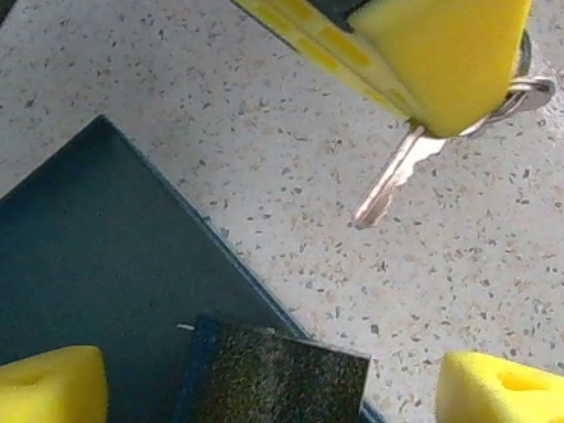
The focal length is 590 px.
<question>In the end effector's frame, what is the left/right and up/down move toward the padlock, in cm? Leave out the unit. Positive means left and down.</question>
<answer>[0.0, 0.4]</answer>
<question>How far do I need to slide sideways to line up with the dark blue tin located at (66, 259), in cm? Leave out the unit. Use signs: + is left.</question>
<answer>4.3</answer>
